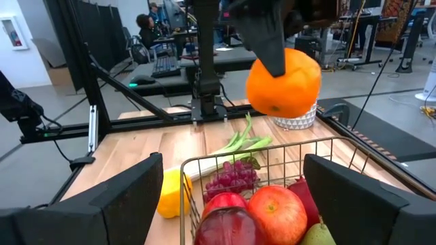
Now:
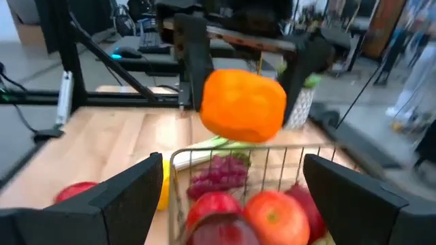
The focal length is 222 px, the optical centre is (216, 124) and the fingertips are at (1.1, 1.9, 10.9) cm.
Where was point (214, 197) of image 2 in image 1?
[222, 196]
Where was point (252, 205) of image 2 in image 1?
[254, 199]
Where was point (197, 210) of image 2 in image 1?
[208, 209]
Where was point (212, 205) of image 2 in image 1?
[220, 202]
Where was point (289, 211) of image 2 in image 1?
[285, 201]
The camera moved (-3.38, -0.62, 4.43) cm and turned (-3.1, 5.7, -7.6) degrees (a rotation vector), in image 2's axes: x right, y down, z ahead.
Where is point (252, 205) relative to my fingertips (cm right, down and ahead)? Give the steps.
Same point in image 1: (254, 199)
Lens distortion: small
Corrected for the turn = (254, 199) rotated by (3.1, -5.7, 7.6) degrees = (222, 188)
Disparity in x = 222 - 252 = -30 px
Pixels from centre = 222 - 216 = 6 px
Depth = (focal length × move right - pixels from centre × move ahead) / disparity = (222 × (-3.38) - 6 × 4.43) / (-30) = (-750.36 - 26.58) / (-30) = -776.94 / (-30) = 25.9 cm
Right of the camera = (x - centre x) × depth / focal length = (252 - 216) × 25.9 / 222 = 4.2 cm
Down from the camera = (y - centre y) × depth / focal length = (205 - 124) × 25.9 / 222 = 9.5 cm
From the fingertips = (right, down, depth) - fingertips = (4.2, 9.5, 25.9) - (1.1, 1.9, 10.9) = (3.1, 7.6, 15.0) cm
Between the fingers? no
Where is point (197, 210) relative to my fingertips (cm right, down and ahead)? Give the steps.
Same point in image 1: (208, 209)
Lens distortion: small
Corrected for the turn = (208, 209) rotated by (3.1, -5.7, 7.6) degrees = (176, 193)
Disparity in x = 176 - 197 = -21 px
Pixels from centre = 176 - 216 = -40 px
Depth = (focal length × move right - pixels from centre × move ahead) / disparity = (222 × (-3.38) - (-40) × 4.43) / (-21) = (-750.36 - (-177.2)) / (-21) = -573.16 / (-21) = 27.3 cm
Right of the camera = (x - centre x) × depth / focal length = (197 - 216) × 27.3 / 222 = -2.3 cm
Down from the camera = (y - centre y) × depth / focal length = (210 - 124) × 27.3 / 222 = 10.6 cm
From the fingertips = (right, down, depth) - fingertips = (-2.3, 10.6, 27.3) - (1.1, 1.9, 10.9) = (-3.4, 8.7, 16.4) cm
Between the fingers? no
